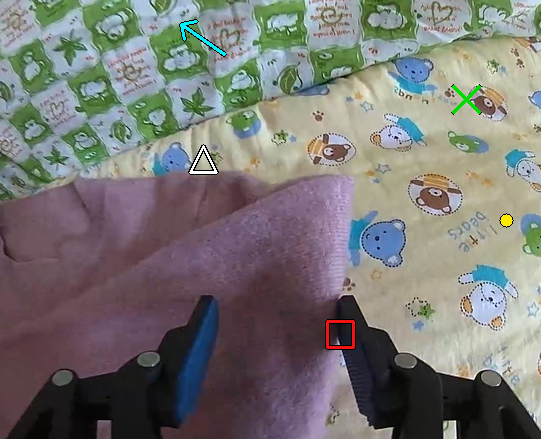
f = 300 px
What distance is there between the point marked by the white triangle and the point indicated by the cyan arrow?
Around 10.4 centimetres
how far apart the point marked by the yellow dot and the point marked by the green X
Around 9.8 centimetres
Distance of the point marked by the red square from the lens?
Around 11.0 centimetres
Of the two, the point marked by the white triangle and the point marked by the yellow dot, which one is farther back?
The point marked by the white triangle
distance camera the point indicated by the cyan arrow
Around 17.4 centimetres
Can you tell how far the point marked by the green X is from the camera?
Around 17.4 centimetres
